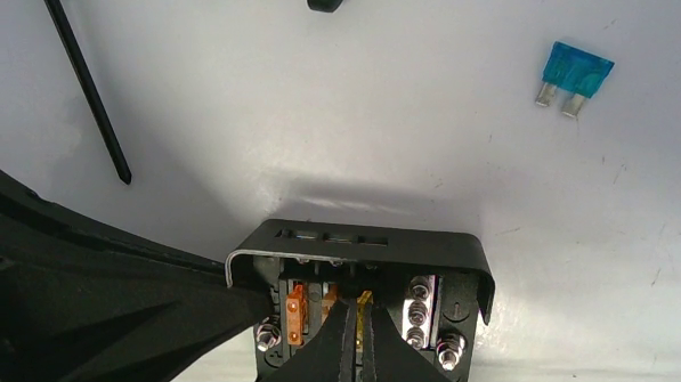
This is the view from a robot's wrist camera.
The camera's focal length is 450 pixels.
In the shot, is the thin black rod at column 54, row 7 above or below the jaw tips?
Above
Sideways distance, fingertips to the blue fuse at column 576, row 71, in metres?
Right: 0.071 m
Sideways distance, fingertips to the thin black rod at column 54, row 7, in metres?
Left: 0.096 m
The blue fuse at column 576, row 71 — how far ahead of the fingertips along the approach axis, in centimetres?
5.2 cm
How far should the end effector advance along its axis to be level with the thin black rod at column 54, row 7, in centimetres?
7.2 cm
